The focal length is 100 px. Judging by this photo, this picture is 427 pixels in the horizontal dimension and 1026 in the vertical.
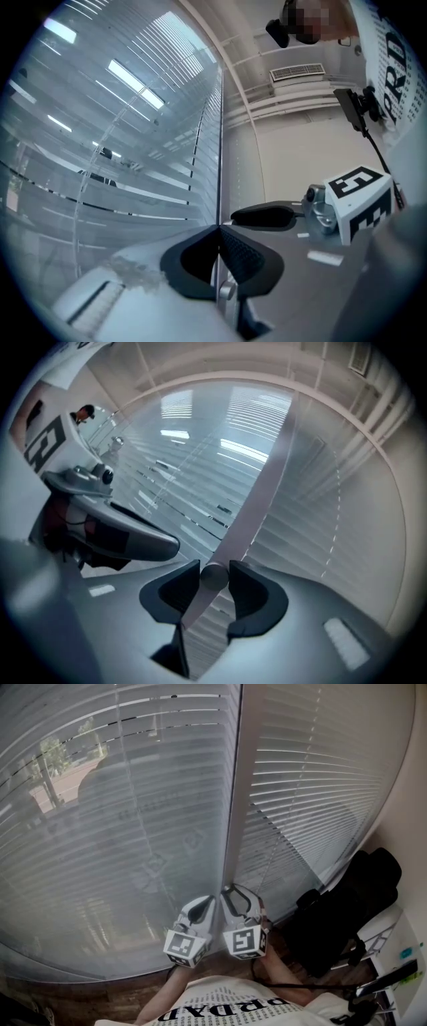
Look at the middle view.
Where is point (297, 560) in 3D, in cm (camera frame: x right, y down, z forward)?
(13.1, 7.9, 12.3)

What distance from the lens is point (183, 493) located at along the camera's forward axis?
18.3 centimetres

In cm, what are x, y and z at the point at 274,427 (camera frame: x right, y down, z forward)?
(16.7, -23.1, 20.8)

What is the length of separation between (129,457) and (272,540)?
17.50 inches

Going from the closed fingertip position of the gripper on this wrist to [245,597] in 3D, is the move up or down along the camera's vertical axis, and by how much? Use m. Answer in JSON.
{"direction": "down", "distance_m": 0.021}

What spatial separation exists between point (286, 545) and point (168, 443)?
0.357 metres

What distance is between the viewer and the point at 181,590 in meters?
0.067

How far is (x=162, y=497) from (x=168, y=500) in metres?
0.018

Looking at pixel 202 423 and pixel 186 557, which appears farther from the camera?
pixel 202 423

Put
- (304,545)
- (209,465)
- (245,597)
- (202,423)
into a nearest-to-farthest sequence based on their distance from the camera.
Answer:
(245,597), (304,545), (209,465), (202,423)

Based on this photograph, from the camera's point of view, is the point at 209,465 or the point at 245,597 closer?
the point at 245,597

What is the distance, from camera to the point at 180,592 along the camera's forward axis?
0.064 meters

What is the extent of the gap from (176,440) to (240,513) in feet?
0.878

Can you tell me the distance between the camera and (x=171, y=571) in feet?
0.210

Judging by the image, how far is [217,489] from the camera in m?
0.177

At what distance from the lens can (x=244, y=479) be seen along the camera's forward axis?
6.95 inches

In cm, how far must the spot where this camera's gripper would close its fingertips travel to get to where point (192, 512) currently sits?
8.6

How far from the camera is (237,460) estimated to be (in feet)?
0.627

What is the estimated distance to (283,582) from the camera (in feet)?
0.169

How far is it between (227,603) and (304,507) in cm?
20.2

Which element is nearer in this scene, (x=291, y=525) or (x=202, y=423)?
(x=291, y=525)

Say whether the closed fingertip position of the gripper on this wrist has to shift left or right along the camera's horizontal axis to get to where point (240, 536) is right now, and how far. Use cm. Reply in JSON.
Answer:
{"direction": "right", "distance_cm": 3.8}

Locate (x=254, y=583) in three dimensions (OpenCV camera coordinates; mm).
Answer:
(29, 52, 60)

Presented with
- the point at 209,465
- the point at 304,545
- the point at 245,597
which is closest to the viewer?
the point at 245,597

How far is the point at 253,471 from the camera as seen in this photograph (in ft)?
0.585

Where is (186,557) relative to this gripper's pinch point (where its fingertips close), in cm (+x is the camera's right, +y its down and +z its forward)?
(-3.7, 2.0, 4.1)

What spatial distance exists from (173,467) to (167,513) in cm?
10.8
